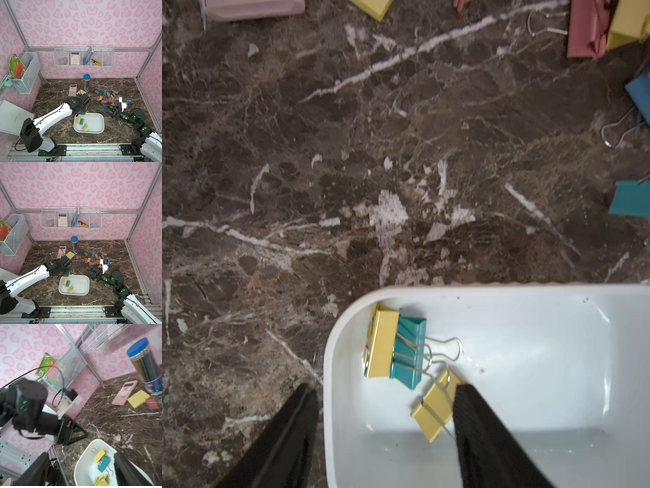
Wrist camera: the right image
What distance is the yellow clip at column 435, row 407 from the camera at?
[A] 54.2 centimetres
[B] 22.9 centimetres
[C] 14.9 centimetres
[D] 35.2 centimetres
[B] 22.9 centimetres
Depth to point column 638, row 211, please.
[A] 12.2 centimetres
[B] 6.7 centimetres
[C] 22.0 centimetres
[C] 22.0 centimetres
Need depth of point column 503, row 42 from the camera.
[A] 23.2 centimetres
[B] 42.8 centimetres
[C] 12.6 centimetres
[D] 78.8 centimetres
[A] 23.2 centimetres
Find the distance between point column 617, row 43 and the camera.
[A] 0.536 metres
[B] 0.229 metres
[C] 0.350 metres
[B] 0.229 metres
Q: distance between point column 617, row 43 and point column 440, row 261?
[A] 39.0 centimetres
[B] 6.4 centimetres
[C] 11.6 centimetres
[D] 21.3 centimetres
[D] 21.3 centimetres
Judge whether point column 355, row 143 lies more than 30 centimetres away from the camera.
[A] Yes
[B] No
[B] No
